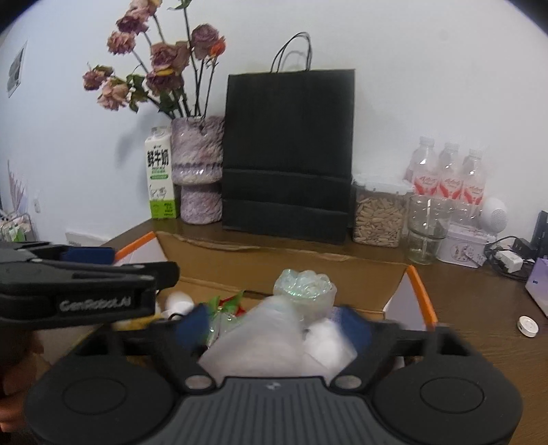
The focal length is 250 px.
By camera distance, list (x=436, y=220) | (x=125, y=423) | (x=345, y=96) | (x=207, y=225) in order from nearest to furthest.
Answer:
(x=125, y=423) < (x=345, y=96) < (x=436, y=220) < (x=207, y=225)

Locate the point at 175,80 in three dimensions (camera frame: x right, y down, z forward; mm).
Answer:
(-186, -311, 378)

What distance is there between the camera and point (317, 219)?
1.554 feet

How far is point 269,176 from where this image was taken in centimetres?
47.5

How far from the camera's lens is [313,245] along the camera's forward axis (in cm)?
47.7

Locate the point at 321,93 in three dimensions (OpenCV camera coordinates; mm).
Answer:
(82, -269, 385)

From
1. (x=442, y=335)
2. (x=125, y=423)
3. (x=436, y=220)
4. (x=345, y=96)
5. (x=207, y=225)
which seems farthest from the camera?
(x=207, y=225)

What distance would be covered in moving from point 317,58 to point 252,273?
483mm

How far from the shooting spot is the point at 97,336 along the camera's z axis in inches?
2.78

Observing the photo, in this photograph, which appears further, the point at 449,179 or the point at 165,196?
the point at 165,196

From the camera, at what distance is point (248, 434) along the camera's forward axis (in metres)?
0.04

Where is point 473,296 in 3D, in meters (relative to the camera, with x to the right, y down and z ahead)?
(0.315, 0.078, 0.308)

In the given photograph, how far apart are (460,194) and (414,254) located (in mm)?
186

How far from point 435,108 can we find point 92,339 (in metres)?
0.63

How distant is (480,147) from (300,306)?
55.4cm

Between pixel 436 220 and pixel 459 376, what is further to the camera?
pixel 436 220

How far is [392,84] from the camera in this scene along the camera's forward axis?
1.382 ft

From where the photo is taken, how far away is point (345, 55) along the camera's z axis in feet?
1.39

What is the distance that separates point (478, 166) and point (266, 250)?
1.646 feet

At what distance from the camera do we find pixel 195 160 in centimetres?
49.0

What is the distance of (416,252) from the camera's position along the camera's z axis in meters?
0.42

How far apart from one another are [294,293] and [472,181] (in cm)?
47.9

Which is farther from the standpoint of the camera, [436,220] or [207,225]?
[207,225]
